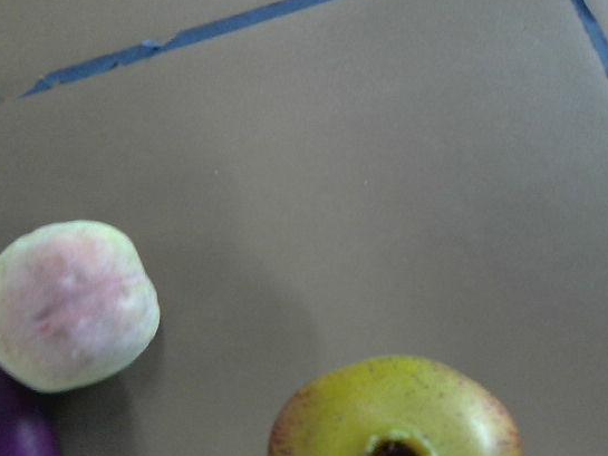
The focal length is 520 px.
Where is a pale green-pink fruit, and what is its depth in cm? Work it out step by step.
Pixel: (74, 312)
Endpoints: (31, 233), (100, 379)
Size in the image = sqrt((100 - 31)**2 + (379 - 233)**2) = 161 px
Real size ~ 7.5 cm
Depth = focal length * real size / size in the image = 520 * 7.5 / 161 = 24.2 cm
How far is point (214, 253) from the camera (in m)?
0.30
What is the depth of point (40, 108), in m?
0.31
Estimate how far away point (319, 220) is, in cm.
30.8
